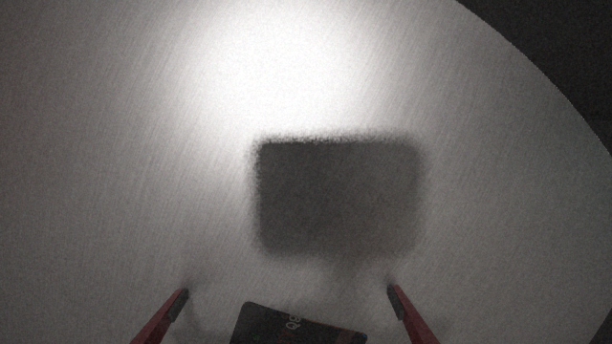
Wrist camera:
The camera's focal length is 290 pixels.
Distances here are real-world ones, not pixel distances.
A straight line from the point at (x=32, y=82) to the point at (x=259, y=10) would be 5 inches long.
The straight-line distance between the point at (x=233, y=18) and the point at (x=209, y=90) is 1 inch.
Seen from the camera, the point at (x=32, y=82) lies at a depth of 3 inches.
